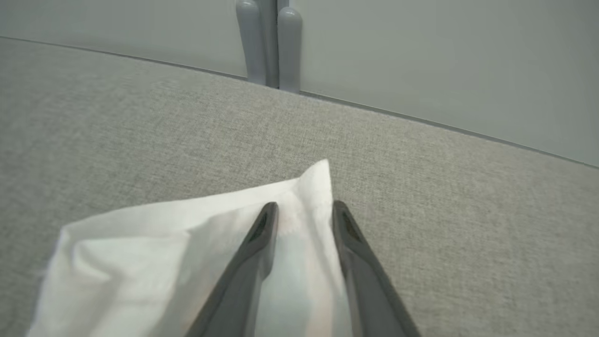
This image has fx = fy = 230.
Question: between the point at (455, 227) and the pale wall near (420, 56) which is further from camera
Answer in JSON.
Answer: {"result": "pale wall near (420, 56)"}

Question: Please tell me the depth of the point at (157, 56) as seen from the camera. (in centimeters) No need to be exact. Answer in JSON.
Answer: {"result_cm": 53}

Question: The point at (315, 92) is how far from the camera? (in centimeters) No need to be exact. Answer in JSON.
Answer: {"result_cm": 50}

Question: From where this photo was taken, how far away is the point at (383, 105)? (in centimeters) No need to be exact. Answer in JSON.
Answer: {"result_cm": 47}

Question: Looking at this photo, what's the depth of the point at (346, 50)? (in centimeters) No need to be exact. Answer in JSON.
Answer: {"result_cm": 39}

Question: is the camera less than 6 cm away from the point at (515, 245)
Answer in JSON.
Answer: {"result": false}

Question: What depth does the camera see the point at (539, 34) at? (in centimeters) No need to be exact. Answer in JSON.
Answer: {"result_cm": 27}

